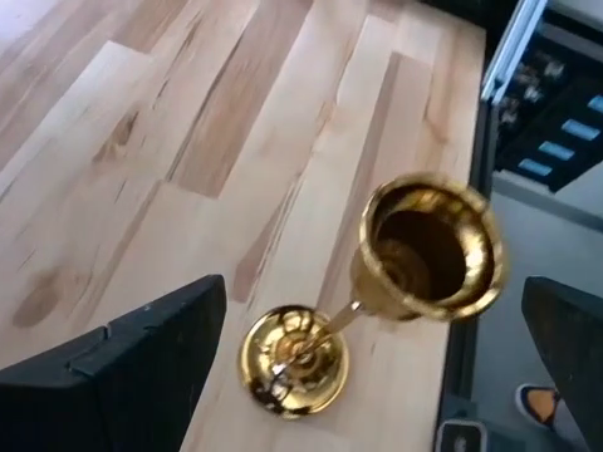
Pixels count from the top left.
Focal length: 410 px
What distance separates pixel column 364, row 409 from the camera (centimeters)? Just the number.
25.0
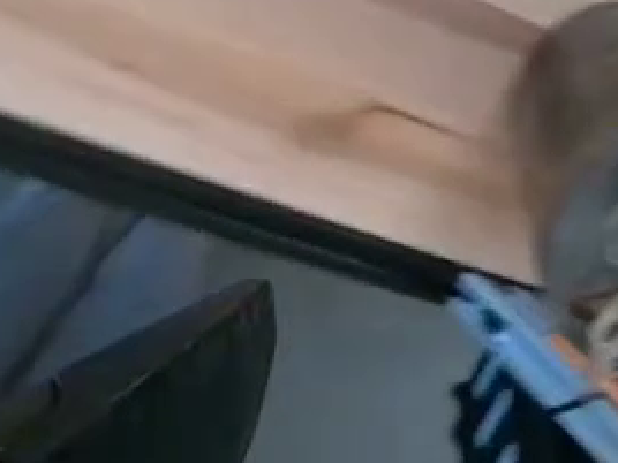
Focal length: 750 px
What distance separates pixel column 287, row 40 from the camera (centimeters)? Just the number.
24.5
